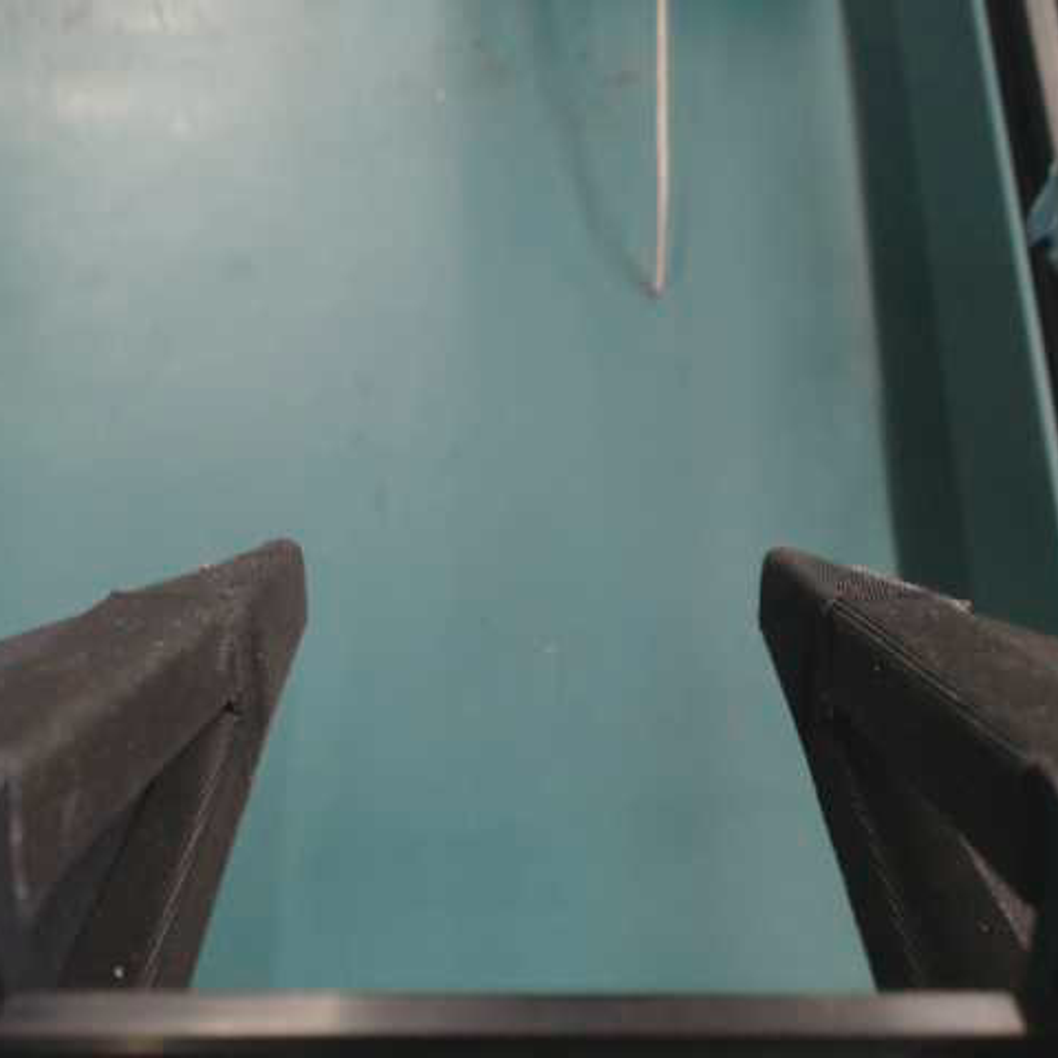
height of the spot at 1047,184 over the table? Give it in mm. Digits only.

31

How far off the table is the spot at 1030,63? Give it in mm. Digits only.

30

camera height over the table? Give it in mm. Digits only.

244

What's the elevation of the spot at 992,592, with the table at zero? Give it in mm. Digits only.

0

